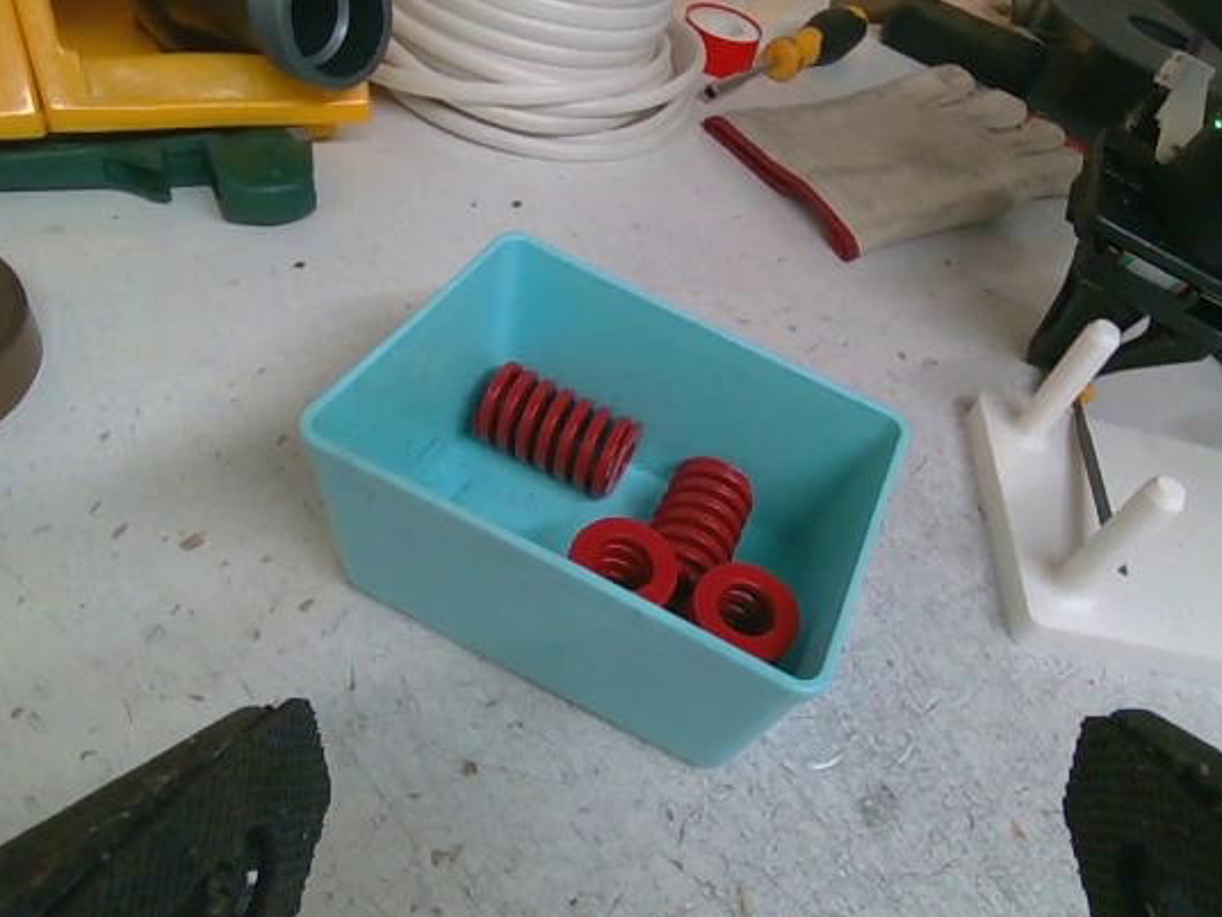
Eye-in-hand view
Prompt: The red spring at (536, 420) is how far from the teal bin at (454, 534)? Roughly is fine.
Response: Straight line: 3 in.

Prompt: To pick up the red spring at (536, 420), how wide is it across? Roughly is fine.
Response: I'd say 1 in.

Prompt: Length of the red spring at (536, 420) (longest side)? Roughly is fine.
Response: I'd say 2 in.

